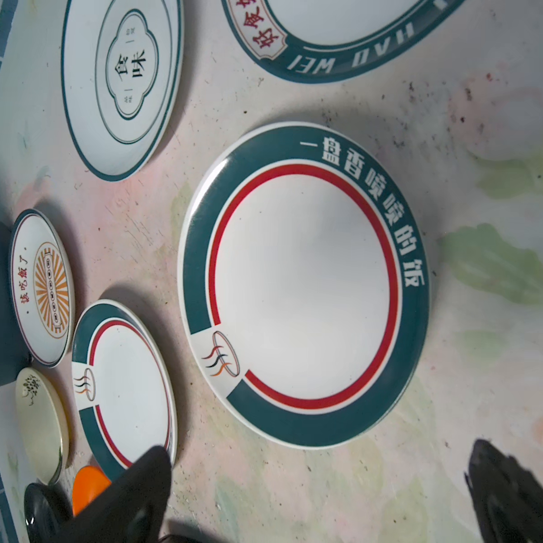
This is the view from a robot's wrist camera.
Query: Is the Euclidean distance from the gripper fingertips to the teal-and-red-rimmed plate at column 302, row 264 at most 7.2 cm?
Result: Nope.
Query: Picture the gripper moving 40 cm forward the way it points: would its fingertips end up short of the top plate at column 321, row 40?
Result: Nope.
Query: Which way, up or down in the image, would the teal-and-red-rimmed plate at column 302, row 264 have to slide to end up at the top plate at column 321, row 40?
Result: Up.
